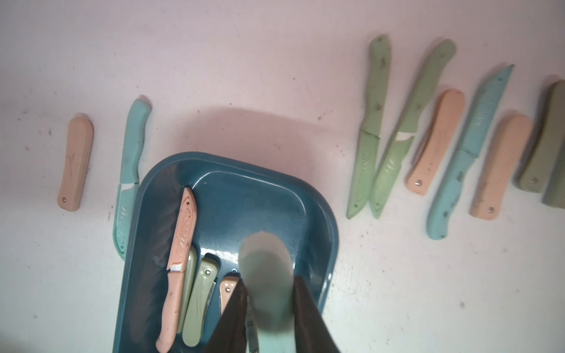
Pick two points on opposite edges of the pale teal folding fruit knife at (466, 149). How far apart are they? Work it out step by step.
Physical span ≈ 2.2 cm
Endpoints: (457, 145), (478, 154)
Span in pixels = √((478 − 457)² + (154 − 145)²) = 23 px
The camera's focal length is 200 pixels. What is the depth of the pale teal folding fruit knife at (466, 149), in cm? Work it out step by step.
Depth = focal length × physical span / span in pixels = 200 × 2.2 / 23 = 19.1 cm
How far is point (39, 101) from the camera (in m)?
0.225
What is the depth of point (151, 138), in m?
0.223
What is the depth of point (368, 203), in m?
0.215
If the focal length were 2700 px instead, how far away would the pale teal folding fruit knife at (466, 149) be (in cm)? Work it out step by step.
Depth = focal length × physical span / span in pixels = 2700 × 2.2 / 23 = 258.3 cm
